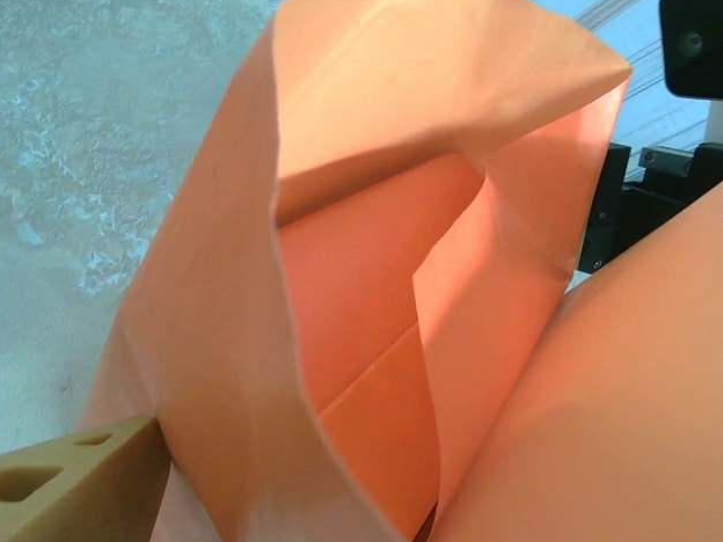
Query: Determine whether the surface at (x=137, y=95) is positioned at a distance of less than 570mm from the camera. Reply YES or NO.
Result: YES
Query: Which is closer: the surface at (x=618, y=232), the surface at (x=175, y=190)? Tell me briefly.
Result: The surface at (x=618, y=232), by the look of it.
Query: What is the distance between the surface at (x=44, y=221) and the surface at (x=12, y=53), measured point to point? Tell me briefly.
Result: Close to 91mm.
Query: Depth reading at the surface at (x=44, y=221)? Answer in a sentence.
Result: It's 207mm away.
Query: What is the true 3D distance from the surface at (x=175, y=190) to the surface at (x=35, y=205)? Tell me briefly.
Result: Estimated: 69mm.
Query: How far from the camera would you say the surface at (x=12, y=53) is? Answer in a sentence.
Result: I'd say 220mm.
